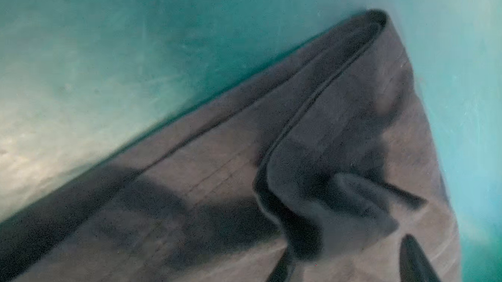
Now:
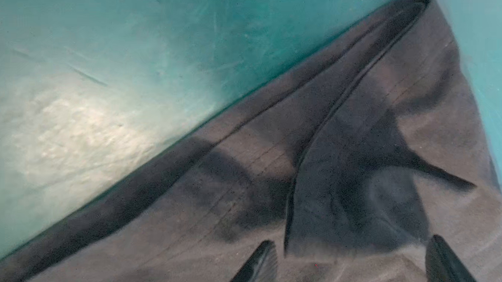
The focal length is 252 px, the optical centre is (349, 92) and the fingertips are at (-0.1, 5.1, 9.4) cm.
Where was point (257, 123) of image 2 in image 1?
[196, 145]
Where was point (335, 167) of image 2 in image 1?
[287, 190]
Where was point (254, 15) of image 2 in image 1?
[194, 24]
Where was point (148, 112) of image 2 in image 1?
[46, 134]
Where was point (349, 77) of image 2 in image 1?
[304, 94]
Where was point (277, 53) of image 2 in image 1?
[223, 67]
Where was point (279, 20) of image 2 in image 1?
[224, 31]
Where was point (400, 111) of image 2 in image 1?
[356, 130]
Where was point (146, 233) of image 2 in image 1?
out of view
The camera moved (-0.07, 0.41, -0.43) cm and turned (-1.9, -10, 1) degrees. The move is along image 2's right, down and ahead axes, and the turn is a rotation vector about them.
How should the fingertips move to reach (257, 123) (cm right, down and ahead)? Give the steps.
In image 1: (196, 145)
Lens distortion: small
Without the rotation = (196, 145) rotated by (1.9, 10, -1) degrees = (252, 134)
Disparity in y = 134 - 123 = 11 px
Pixels from centre = 134 - 92 = 42 px
Depth = (focal length · move down - pixels from centre · move ahead) / disparity = (252 · 0.41 - 42 · (-0.43)) / 11 = (103.32 - (-18.06)) / 11 = 121.38 / 11 = 11.0 cm
Right of the camera ≈ -4.0 cm
Down from the camera ≈ 1.2 cm
From the fingertips = (right, down, depth) - fingertips = (-4.0, 1.2, 11.0) - (-0.1, 5.1, 9.4) = (-3.9, -3.9, 1.6) cm
If I closed now, would that point be between the fingertips? no
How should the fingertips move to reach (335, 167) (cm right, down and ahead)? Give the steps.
In image 1: (287, 190)
Lens distortion: small, but non-square pixels can throw off triangulation
Depth by eye ≈ 14.0 cm
Right of the camera ≈ -0.7 cm
Down from the camera ≈ 3.9 cm
From the fingertips = (right, down, depth) - fingertips = (-0.7, 3.9, 14.0) - (-0.1, 5.1, 9.4) = (-0.6, -1.2, 4.6) cm
If I closed now, would that point be between the fingertips? no
